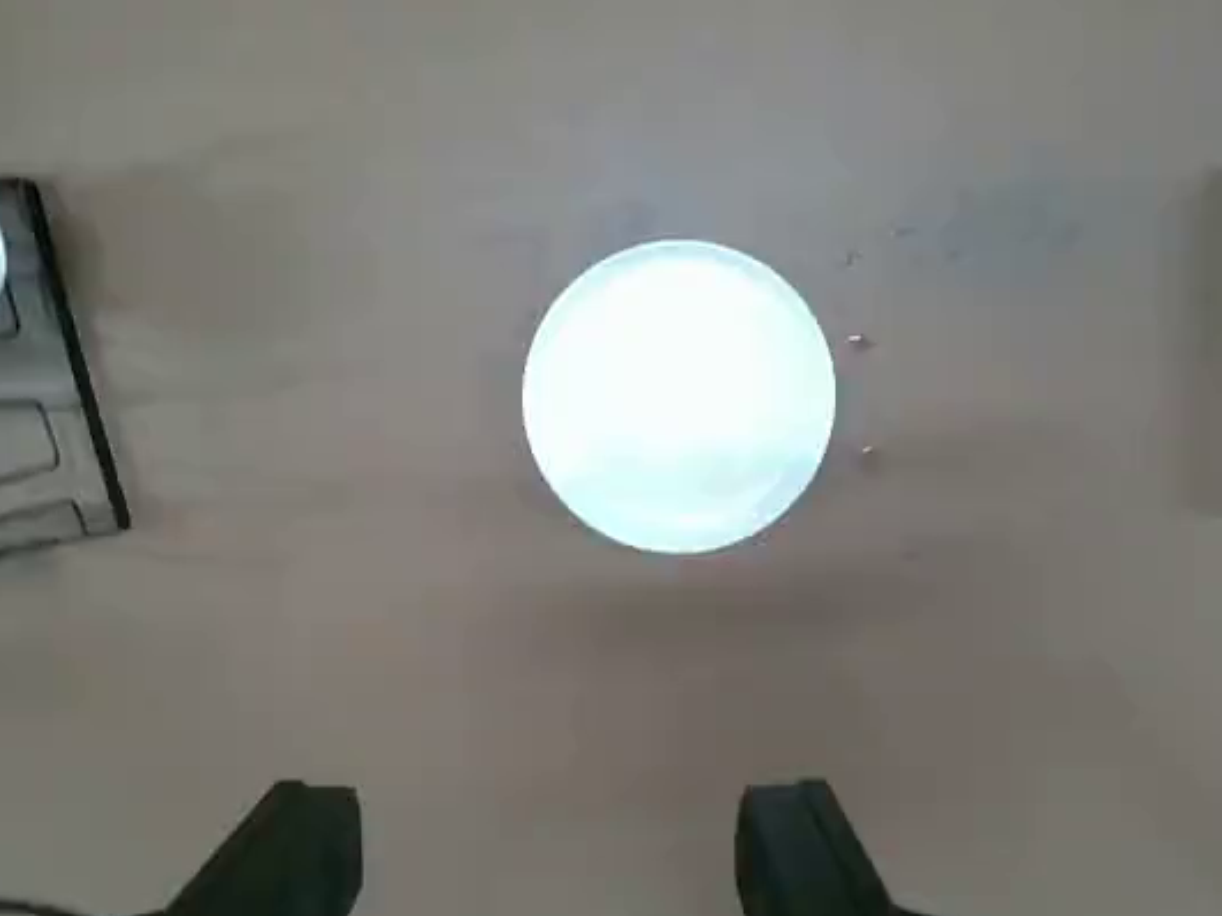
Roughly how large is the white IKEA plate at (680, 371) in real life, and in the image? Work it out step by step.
Real span ≈ 18.4 cm
Edges: (678, 240), (678, 553)
Apparent span = 553 - 240 = 313 px
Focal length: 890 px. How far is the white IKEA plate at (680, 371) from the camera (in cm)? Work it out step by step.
Distance from the camera = focal length * real span / apparent span = 890 * 18.4 / 313 = 52.3 cm
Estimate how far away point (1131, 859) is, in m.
0.588
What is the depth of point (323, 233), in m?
0.540
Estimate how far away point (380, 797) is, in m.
0.623
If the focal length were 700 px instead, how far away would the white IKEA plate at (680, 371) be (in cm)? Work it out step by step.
Distance from the camera = focal length * real span / apparent span = 700 * 18.4 / 313 = 41.2 cm
